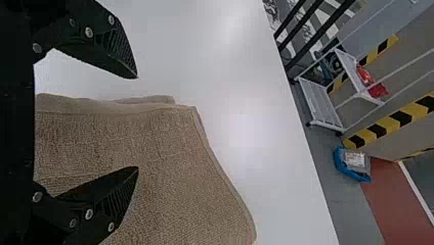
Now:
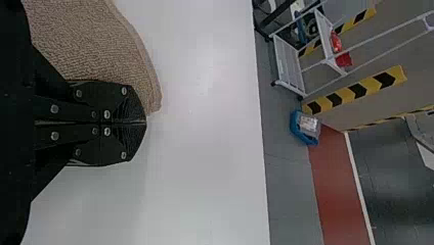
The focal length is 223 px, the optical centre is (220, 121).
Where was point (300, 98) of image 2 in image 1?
[339, 134]
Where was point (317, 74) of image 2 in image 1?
[352, 107]
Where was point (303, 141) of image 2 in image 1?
[354, 178]
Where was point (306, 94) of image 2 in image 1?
[345, 129]
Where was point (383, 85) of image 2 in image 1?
[430, 109]
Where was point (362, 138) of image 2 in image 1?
[422, 163]
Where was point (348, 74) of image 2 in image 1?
[385, 103]
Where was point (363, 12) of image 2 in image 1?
[385, 41]
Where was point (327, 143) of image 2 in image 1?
[381, 176]
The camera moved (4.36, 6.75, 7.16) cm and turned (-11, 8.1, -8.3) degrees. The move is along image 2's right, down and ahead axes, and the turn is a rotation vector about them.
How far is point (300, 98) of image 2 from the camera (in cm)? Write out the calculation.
Match in image 1: (339, 134)
Lens distortion: small
Without the rotation = (339, 134) rotated by (11, -8.1, 8.3) degrees = (301, 106)
Parallax in y = 106 - 98 = 8 px, too small to triangulate
Depth ≈ 214.6 cm
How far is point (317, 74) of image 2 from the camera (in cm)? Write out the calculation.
Match in image 1: (352, 107)
Lens distortion: small
Without the rotation = (352, 107) rotated by (11, -8.1, 8.3) degrees = (318, 82)
Parallax in y = 82 - 74 = 8 px, too small to triangulate
Depth ≈ 205.3 cm
